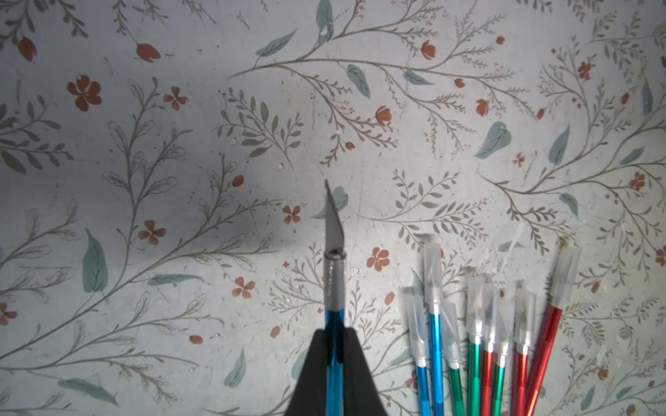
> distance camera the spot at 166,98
About 5.3 in.
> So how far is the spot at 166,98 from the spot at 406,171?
About 6.1 in.
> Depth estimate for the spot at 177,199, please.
About 5.5 in.
